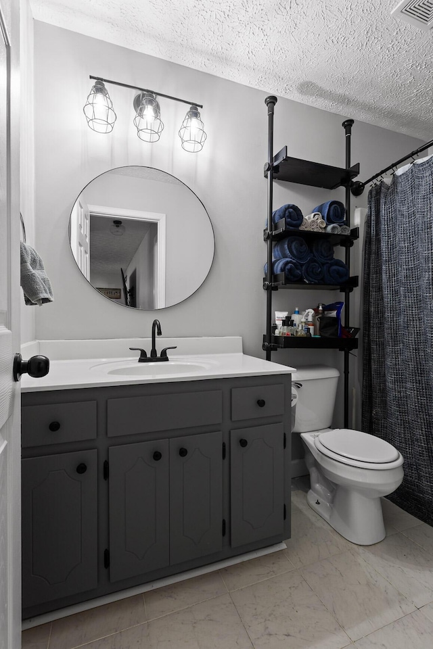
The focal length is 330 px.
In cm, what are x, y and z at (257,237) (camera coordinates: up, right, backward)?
(54, 26, -206)

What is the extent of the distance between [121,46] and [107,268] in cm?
117

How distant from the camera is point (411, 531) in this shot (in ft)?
5.50

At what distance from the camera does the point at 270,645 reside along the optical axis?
1100 millimetres

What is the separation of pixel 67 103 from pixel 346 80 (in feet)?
5.25

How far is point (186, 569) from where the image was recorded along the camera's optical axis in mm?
1347

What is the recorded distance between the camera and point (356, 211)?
7.59 ft

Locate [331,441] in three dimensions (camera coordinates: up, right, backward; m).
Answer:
(-0.61, 0.59, -1.71)

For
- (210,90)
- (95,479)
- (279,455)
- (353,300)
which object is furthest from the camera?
(353,300)

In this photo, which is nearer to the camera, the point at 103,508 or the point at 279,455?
the point at 103,508

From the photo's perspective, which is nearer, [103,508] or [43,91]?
[103,508]

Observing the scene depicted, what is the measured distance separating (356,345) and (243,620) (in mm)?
1488

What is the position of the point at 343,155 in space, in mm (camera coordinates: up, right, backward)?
(1178, 882, -2289)

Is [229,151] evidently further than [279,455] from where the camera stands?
Yes

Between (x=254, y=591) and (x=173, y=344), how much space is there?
1145 millimetres

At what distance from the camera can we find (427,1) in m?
1.43

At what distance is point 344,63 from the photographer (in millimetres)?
1861

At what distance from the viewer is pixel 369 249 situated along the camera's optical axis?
2.21 m

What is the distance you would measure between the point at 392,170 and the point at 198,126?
1509 millimetres

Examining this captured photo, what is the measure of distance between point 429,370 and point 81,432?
1.75 m

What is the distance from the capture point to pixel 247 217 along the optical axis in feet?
6.68

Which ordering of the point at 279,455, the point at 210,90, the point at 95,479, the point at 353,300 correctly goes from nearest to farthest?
the point at 95,479
the point at 279,455
the point at 210,90
the point at 353,300

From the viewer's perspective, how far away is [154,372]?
5.32 ft
